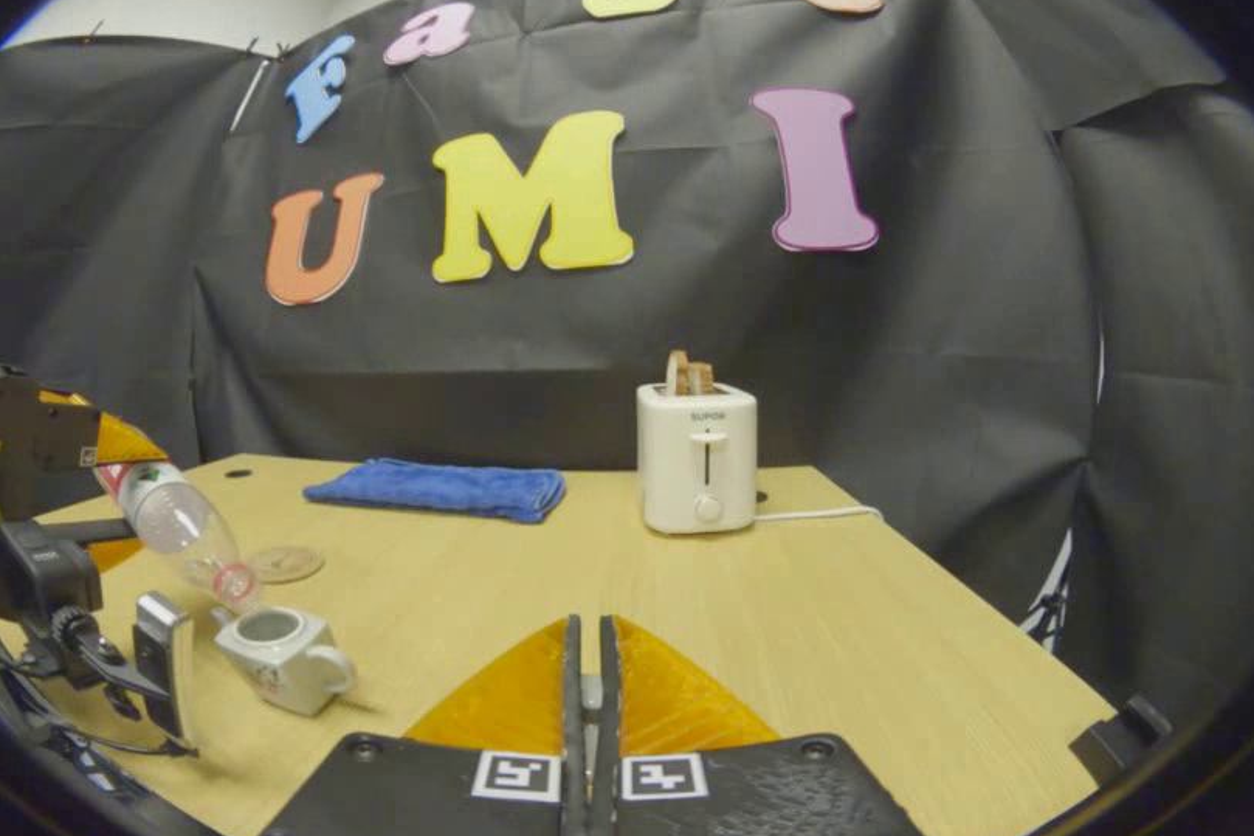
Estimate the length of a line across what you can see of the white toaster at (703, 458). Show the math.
Physical size ≈ 12.9 cm
Edge pixels: (637, 458), (757, 458)
Apparent size = 757 - 637 = 120 px
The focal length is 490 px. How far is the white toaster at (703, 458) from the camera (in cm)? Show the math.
Distance = focal length × physical size / apparent size = 490 × 12.9 / 120 = 52.7 cm
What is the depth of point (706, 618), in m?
0.34
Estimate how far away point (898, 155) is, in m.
0.55
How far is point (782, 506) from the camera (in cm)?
57.9
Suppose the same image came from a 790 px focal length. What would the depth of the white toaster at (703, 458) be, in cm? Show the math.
Distance = focal length × physical size / apparent size = 790 × 12.9 / 120 = 84.9 cm
